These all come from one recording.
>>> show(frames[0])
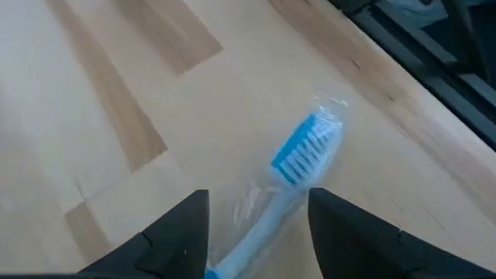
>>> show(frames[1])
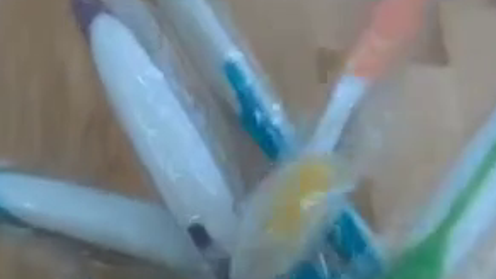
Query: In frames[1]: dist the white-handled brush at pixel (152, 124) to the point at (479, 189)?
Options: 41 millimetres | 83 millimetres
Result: 83 millimetres
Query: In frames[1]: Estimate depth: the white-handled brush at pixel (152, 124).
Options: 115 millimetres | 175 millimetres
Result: 115 millimetres
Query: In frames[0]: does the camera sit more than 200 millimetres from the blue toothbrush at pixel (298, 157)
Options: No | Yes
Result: No
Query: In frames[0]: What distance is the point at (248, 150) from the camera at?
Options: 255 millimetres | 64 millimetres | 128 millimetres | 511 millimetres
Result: 128 millimetres
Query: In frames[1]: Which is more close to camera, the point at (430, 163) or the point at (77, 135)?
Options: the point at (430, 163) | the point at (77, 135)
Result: the point at (77, 135)
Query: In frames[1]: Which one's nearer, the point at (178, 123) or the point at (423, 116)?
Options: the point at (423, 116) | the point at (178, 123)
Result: the point at (178, 123)
